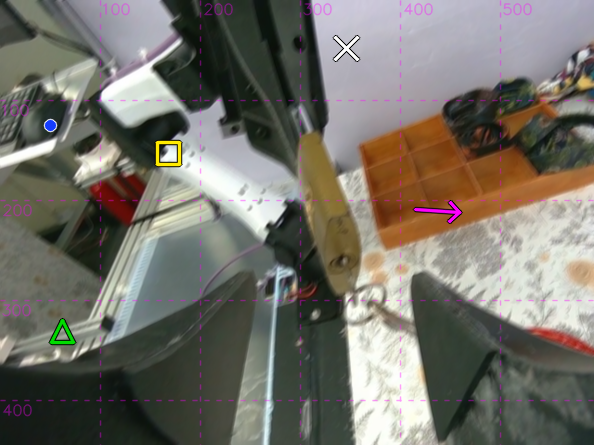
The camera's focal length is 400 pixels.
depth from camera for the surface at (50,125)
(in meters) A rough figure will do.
0.67
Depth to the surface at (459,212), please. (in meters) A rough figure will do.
0.61
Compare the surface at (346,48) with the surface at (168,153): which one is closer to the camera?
surface at (168,153)
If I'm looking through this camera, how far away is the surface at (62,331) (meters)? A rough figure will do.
0.89
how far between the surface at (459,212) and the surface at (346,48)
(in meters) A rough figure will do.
0.36
